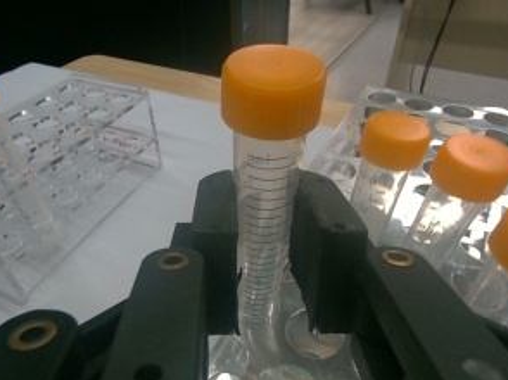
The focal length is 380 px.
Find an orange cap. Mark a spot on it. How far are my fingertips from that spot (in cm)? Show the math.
Where the fingertips would meet: at (266, 229), depth ≈ 11.2 cm
Orange cap: at (273, 73), depth ≈ 6.2 cm
Forward = object depth - fingertip depth = 6.2 - 11.2 = -5.0 cm
Right of the fingertips ≈ -0.3 cm
Down from the fingertips ≈ -2.9 cm
Distance = √(forward² + right² + down²) = √((-5.0)² + (-0.3)² + (-2.9)²) = 5.8 cm
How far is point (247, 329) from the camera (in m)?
0.128
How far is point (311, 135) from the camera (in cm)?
36.1
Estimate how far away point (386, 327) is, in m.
0.064
